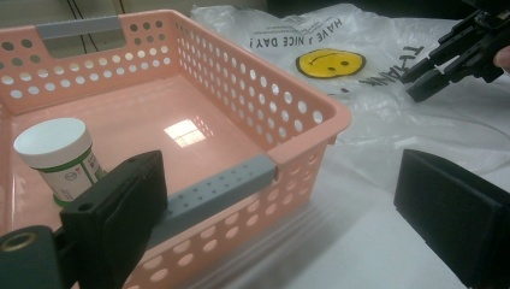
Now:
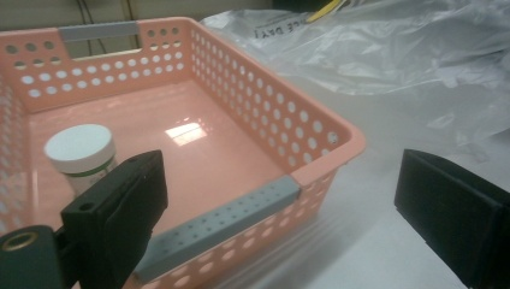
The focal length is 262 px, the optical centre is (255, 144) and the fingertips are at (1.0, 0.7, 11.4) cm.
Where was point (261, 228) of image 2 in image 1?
[244, 214]
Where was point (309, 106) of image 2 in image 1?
[292, 86]
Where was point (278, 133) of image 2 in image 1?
[264, 118]
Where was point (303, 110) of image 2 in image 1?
[287, 90]
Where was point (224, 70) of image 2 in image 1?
[209, 60]
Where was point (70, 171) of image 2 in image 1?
[40, 166]
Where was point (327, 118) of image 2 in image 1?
[310, 96]
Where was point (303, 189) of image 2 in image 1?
[281, 168]
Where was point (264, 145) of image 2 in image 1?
[252, 133]
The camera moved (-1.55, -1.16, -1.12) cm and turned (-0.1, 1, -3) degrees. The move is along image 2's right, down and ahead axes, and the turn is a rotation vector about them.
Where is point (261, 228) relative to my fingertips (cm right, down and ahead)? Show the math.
Match in image 1: (244, 214)
Lens distortion: small
With the camera's turn undone = (244, 214) rotated by (0.1, -1, 3) degrees = (236, 213)
Shift in x = 236 - 261 = -25 px
Pixels from centre = 236 - 255 = -19 px
Depth = (focal length * move right - pixels from centre * move ahead) / shift = (262 * (-1.55) - (-19) * (-1.12)) / (-25) = (-406.1 - 21.28) / (-25) = -427.38 / (-25) = 17.1 cm
Right of the camera = (x - centre x) * depth / focal length = (261 - 255) * 17.1 / 262 = 0.4 cm
Down from the camera = (y - centre y) * depth / focal length = (228 - 144) * 17.1 / 262 = 5.5 cm
Offset = (right, down, depth) - fingertips = (0.4, 5.5, 17.1) - (1.0, 0.7, 11.4) = (-0.6, 4.8, 5.7) cm
Would the fingertips close on that exact spot? no
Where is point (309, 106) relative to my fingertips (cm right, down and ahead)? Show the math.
Match in image 1: (292, 86)
Lens distortion: small
With the camera's turn undone = (292, 86) rotated by (0.1, -1, 3) degrees = (290, 88)
Shift in x = 290 - 309 = -19 px
Pixels from centre = 290 - 255 = 35 px
Depth = (focal length * move right - pixels from centre * move ahead) / shift = (262 * (-1.55) - 35 * (-1.12)) / (-19) = (-406.1 - (-39.2)) / (-19) = -366.9 / (-19) = 19.3 cm
Right of the camera = (x - centre x) * depth / focal length = (309 - 255) * 19.3 / 262 = 4.0 cm
Down from the camera = (y - centre y) * depth / focal length = (106 - 144) * 19.3 / 262 = -2.8 cm
Offset = (right, down, depth) - fingertips = (4.0, -2.8, 19.3) - (1.0, 0.7, 11.4) = (3.0, -3.5, 7.9) cm
Would the fingertips close on that exact spot? no
